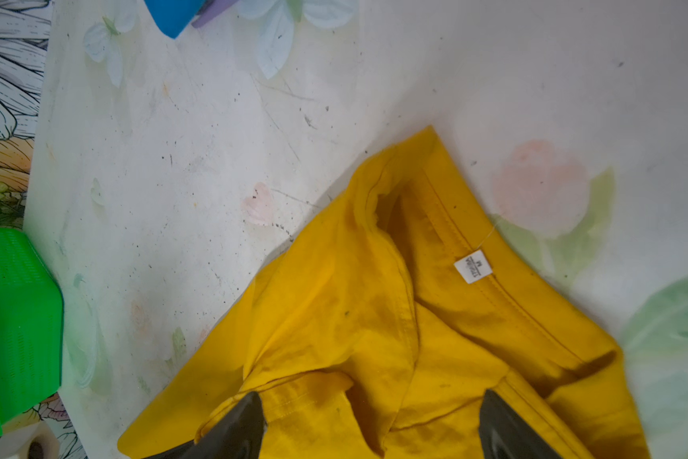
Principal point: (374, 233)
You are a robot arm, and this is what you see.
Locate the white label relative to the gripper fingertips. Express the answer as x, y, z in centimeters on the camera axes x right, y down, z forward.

(5.9, -4.3, 5.7)

